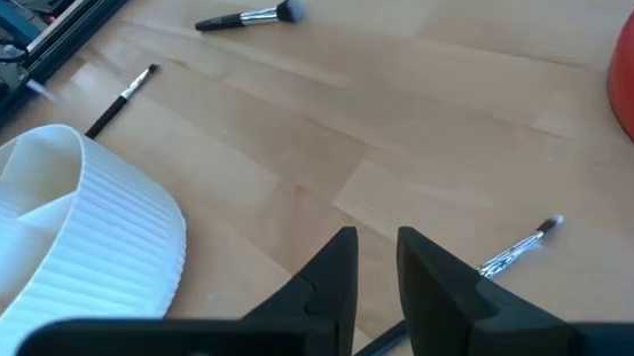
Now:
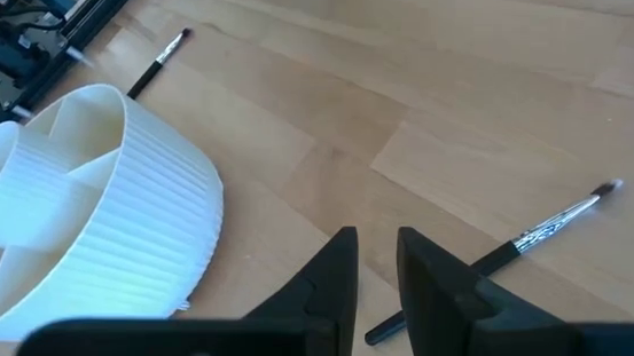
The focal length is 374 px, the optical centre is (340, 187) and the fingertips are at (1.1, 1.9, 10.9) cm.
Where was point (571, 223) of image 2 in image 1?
[519, 257]
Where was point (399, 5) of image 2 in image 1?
[359, 48]
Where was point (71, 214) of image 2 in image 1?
[22, 260]
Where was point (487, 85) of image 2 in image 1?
[440, 125]
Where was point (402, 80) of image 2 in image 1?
[363, 120]
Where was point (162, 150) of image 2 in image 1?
[121, 189]
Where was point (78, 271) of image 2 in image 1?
[34, 311]
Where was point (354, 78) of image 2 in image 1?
[318, 117]
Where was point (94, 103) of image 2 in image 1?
[50, 144]
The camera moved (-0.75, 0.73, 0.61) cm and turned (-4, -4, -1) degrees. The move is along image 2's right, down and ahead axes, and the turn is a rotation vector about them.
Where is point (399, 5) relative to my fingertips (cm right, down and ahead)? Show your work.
Same point in image 1: (359, 48)
Lens distortion: small, but there's too little parallax to triangulate reliably
Depth ~ 29.0 cm
Right of the camera ~ 4.6 cm
Down from the camera ~ -14.3 cm
From the fingertips = (right, down, depth) - fingertips = (4.6, -14.3, 29.0) - (1.1, 1.9, 10.9) = (3.5, -16.2, 18.1) cm
If I closed now, would that point be between the fingertips? no
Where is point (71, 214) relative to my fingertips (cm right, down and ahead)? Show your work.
Same point in image 1: (22, 260)
Lens distortion: small, but there's too little parallax to triangulate reliably
Depth ~ 20.7 cm
Right of the camera ~ -15.1 cm
Down from the camera ~ 1.5 cm
From the fingertips = (right, down, depth) - fingertips = (-15.1, 1.5, 20.7) - (1.1, 1.9, 10.9) = (-16.2, -0.4, 9.8) cm
If I closed now, would that point be between the fingertips? no
